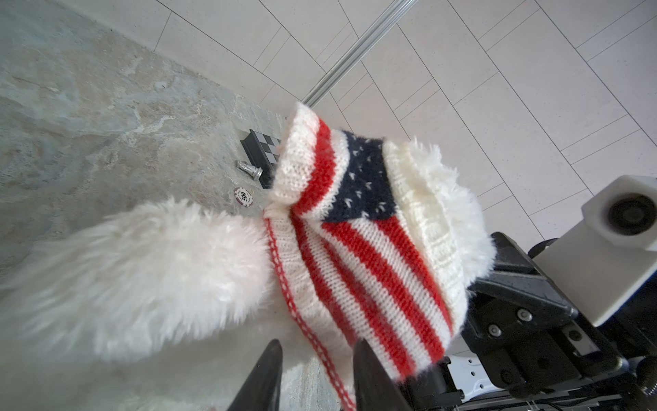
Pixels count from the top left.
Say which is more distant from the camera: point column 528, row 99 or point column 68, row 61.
Point column 528, row 99 is the farther one.
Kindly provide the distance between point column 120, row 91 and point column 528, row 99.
Best guess: 855 mm.
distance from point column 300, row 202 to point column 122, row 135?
Approximately 357 mm.
